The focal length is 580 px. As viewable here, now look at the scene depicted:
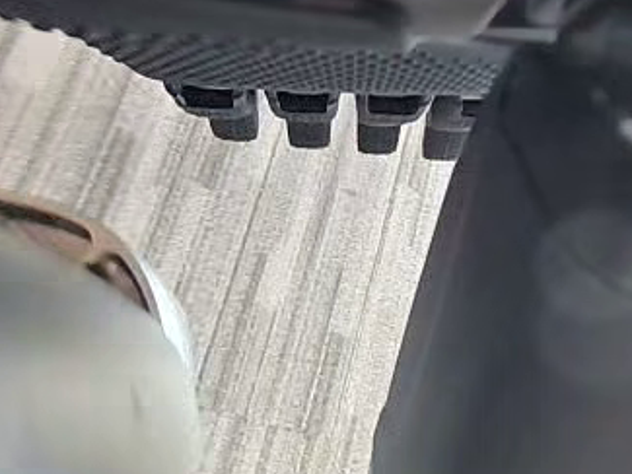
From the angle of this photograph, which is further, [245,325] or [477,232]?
[245,325]

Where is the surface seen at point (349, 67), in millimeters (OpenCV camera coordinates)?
(4, -22, 75)

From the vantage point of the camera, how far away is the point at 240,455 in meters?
0.71

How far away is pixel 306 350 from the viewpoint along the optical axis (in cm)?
74.9

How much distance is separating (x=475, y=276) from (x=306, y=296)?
0.70 m

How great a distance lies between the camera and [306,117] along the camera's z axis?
0.437ft

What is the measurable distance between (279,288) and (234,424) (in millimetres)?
169

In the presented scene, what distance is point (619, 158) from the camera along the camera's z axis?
0.04 metres

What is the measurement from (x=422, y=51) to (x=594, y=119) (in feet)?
0.08

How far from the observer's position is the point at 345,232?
30.68 inches

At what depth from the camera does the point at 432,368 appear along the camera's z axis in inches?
2.40

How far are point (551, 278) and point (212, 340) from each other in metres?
0.68

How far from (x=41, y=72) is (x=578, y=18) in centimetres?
66.2

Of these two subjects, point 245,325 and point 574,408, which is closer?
point 574,408

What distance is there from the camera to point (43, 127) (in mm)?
613

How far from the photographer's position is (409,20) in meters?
0.05

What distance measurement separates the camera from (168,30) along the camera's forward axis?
0.199 ft

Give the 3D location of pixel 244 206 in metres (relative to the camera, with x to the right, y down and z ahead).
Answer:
(-0.088, -0.037, 0.718)

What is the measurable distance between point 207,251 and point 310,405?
23.8 cm

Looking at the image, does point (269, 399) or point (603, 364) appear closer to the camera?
point (603, 364)

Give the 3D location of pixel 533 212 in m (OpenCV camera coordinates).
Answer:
(0.019, -0.002, 0.048)
